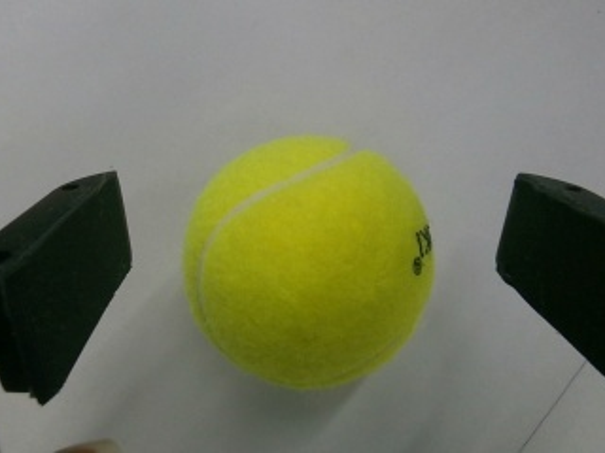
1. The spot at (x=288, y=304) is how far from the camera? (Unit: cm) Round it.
about 8cm
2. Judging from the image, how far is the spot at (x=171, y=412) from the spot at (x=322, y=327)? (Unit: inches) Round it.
about 3in
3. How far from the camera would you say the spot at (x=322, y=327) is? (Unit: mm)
about 82mm
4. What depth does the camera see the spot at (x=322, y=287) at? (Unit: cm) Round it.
about 8cm
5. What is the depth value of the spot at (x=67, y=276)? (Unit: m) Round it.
about 0.07m
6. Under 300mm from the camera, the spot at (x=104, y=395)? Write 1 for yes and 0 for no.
1
